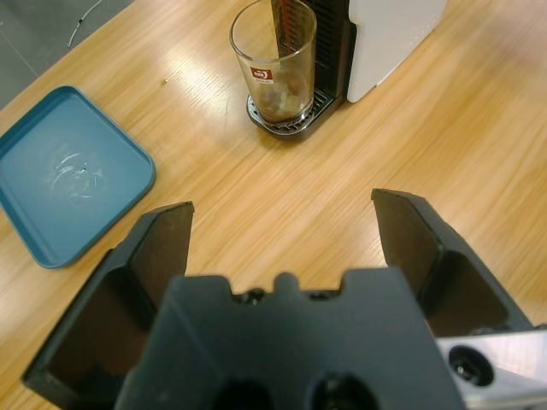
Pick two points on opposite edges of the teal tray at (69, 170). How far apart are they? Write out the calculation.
Physical size ≈ 17.1 cm
Opposite edges: (12, 224), (114, 124)
Size in the image = sqrt((114 - 12)^2 + (224 - 124)^2) = 143 px
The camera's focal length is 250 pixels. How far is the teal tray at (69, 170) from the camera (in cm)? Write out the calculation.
Distance = focal length * physical size / size in the image = 250 * 17.1 / 143 = 29.9 cm
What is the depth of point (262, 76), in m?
0.210
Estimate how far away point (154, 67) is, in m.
0.356
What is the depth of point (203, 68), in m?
0.345
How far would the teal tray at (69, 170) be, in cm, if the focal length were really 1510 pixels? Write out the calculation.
Distance = focal length * physical size / size in the image = 1510 * 17.1 / 143 = 180.6 cm
